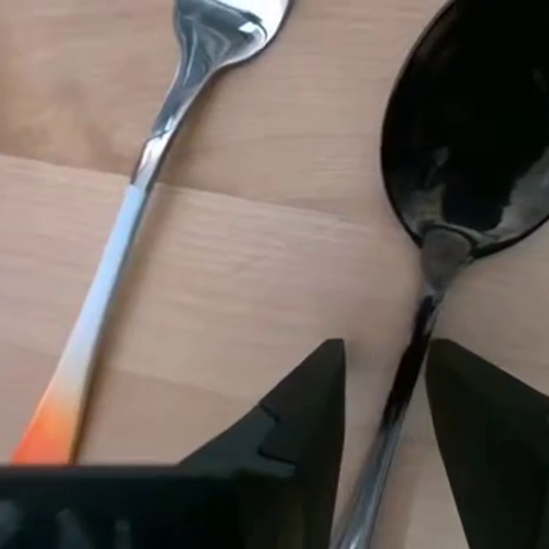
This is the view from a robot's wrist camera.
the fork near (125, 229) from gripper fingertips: 2.6 in.
